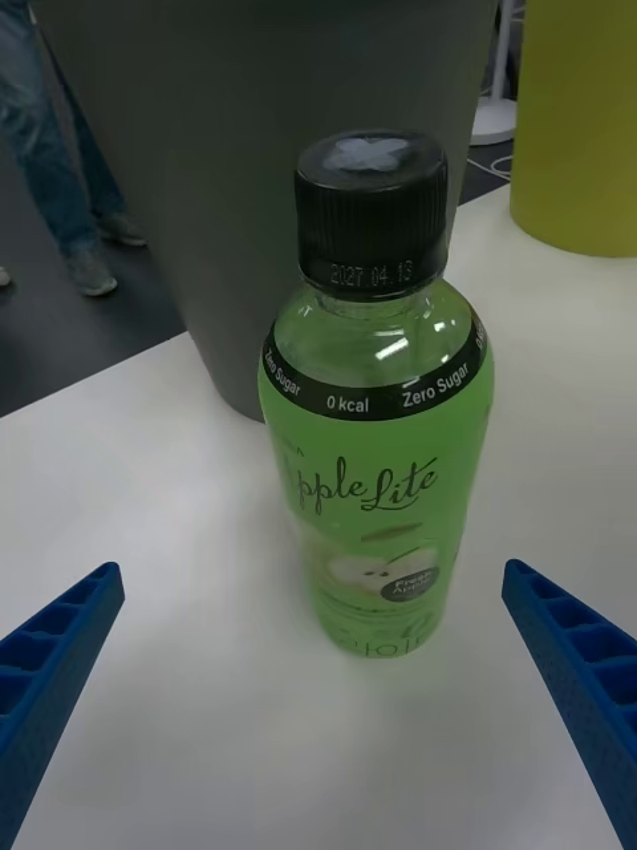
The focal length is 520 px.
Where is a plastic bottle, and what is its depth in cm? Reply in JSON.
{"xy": [377, 452], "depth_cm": 12.0}
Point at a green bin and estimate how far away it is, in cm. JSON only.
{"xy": [583, 133], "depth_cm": 36.1}
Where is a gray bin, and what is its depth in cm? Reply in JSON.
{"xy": [264, 161], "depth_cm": 19.3}
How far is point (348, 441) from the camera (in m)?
0.120
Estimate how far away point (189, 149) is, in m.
0.193
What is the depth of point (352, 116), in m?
0.185
